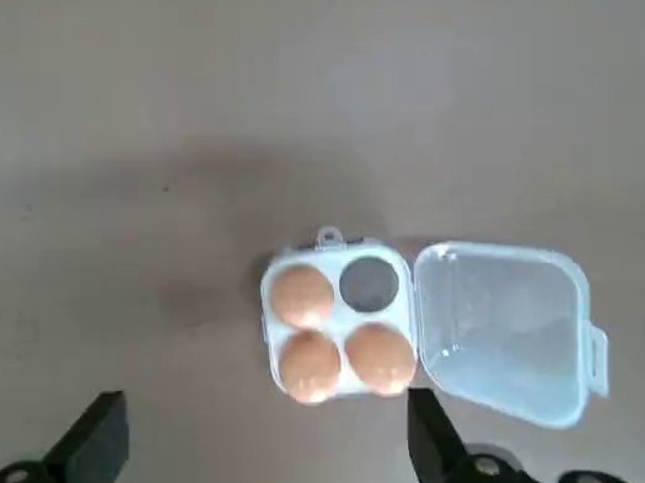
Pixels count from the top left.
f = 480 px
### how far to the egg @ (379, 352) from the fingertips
183 millimetres

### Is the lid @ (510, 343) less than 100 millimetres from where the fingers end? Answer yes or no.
no

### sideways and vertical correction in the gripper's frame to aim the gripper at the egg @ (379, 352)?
63 millimetres right; 51 millimetres down

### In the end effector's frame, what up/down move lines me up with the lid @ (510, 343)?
38 millimetres down

